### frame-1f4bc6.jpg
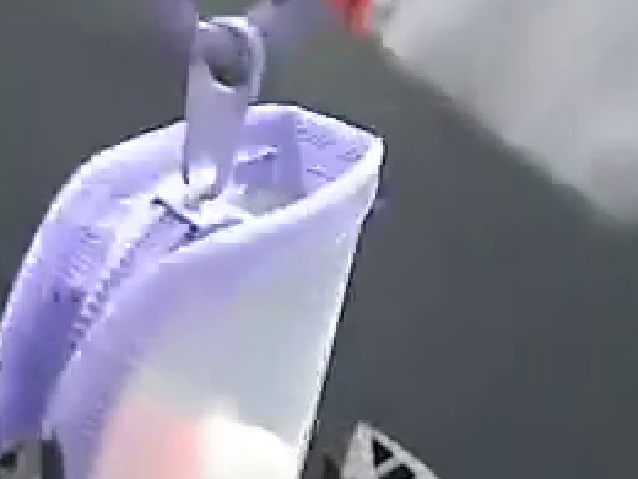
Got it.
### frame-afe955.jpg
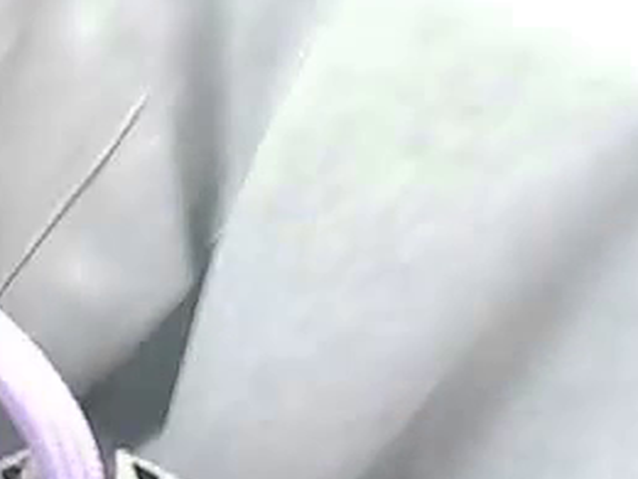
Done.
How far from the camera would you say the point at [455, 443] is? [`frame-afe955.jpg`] 67.4 centimeters.
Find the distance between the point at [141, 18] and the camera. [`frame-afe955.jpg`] 63.3 centimeters.
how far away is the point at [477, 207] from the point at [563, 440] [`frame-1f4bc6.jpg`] 15.2 centimeters.
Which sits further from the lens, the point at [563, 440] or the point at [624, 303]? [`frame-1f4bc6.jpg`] The point at [624, 303].
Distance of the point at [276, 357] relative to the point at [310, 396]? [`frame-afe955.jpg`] 3.1 centimeters.
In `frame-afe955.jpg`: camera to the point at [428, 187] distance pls 62.1 centimeters.
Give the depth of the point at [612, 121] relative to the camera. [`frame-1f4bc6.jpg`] 72.6 centimeters.
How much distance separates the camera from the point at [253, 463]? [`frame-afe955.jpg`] 67.8 centimeters.
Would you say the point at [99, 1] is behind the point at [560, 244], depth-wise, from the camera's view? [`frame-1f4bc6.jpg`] Yes.
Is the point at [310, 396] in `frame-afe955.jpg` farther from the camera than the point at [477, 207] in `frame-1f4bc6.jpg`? Yes.
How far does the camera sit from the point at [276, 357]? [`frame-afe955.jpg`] 66.4 centimeters.
